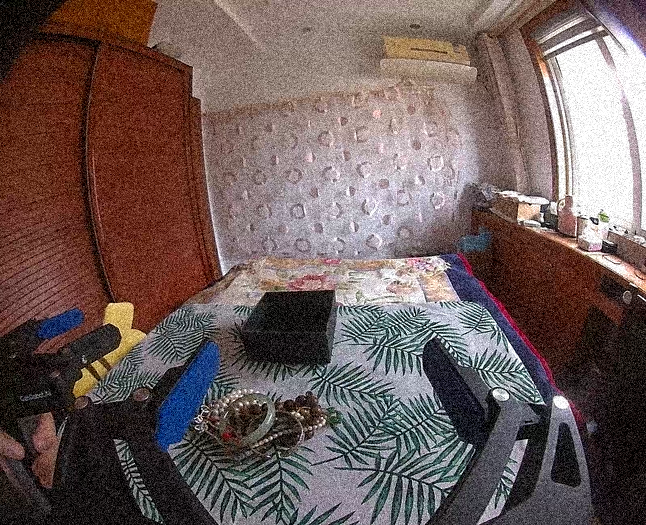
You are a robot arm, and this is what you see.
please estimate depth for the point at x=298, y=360 around 0.34 m
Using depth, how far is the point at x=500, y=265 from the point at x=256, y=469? around 1.92 m
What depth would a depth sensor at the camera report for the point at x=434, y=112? around 1.68 m
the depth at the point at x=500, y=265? around 1.49 m
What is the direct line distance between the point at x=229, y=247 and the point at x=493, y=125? around 2.90 m
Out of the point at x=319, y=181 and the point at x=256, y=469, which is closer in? the point at x=256, y=469
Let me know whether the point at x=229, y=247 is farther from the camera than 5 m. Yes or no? no
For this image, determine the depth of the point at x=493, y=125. around 1.60 m
